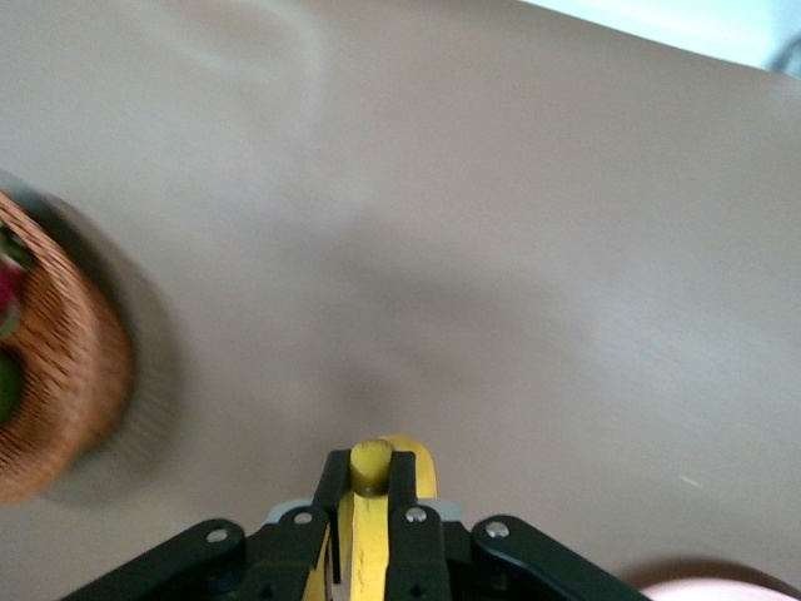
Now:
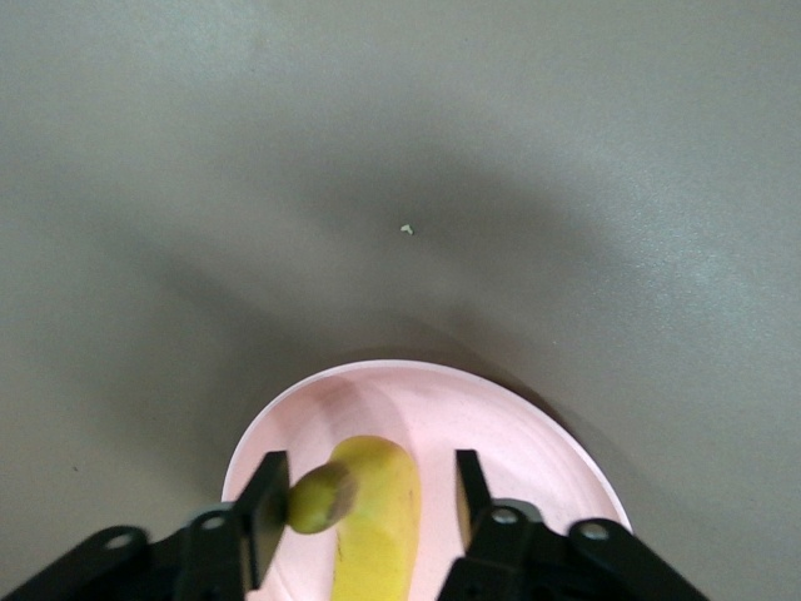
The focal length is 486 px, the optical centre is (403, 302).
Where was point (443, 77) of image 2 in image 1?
[705, 382]
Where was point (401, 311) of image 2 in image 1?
[688, 534]
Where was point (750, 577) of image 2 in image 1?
out of view
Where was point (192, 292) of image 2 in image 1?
hidden
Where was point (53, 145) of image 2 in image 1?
[398, 417]
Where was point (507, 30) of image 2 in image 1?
[746, 356]
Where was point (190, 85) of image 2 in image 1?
[514, 381]
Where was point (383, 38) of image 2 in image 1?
[660, 358]
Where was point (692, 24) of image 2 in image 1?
out of view
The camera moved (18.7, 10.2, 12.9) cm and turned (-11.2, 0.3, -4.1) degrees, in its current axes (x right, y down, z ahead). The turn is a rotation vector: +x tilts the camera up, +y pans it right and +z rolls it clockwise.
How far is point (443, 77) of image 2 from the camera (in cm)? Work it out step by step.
Match in image 1: (705, 382)
Lens distortion: small
Corrected for the turn = (705, 382) rotated by (11.2, -0.3, 4.1) degrees = (693, 307)
Disparity in x = 693 - 443 = 250 px
Pixels from centre = 693 - 403 = 290 px
Depth = (focal length * move right - pixels from centre * move ahead) / disparity = (486 * 18.7 - 290 * 12.9) / 250 = (9088.2 - 3741) / 250 = 5347.2 / 250 = 21.4 cm
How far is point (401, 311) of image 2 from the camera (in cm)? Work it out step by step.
Match in image 1: (688, 534)
Lens distortion: small
Corrected for the turn = (688, 534) rotated by (11.2, -0.3, 4.1) degrees = (651, 443)
Disparity in x = 651 - 401 = 250 px
Pixels from centre = 651 - 403 = 248 px
Depth = (focal length * move right - pixels from centre * move ahead) / disparity = (486 * 18.7 - 248 * 12.9) / 250 = (9088.2 - 3199.2) / 250 = 5889 / 250 = 23.6 cm
